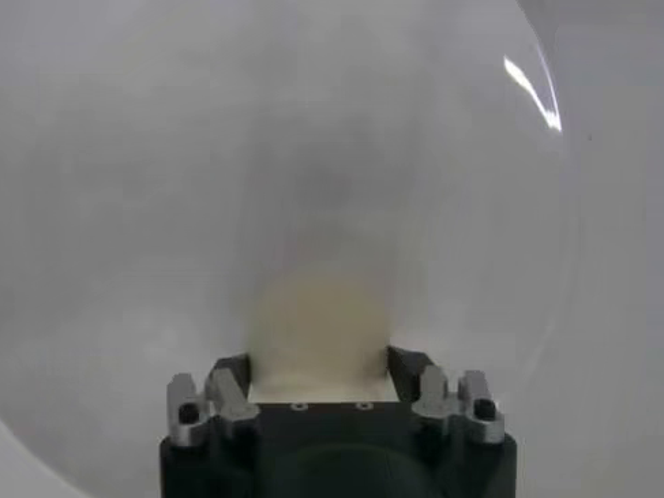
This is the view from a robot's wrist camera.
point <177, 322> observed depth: 21.6 cm
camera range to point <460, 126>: 25.1 cm
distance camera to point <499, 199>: 25.8 cm
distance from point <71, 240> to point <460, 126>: 20.5 cm
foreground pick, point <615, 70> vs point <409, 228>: point <409, 228>
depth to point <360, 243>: 24.3 cm
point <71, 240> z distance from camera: 19.4 cm
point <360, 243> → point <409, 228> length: 3.0 cm
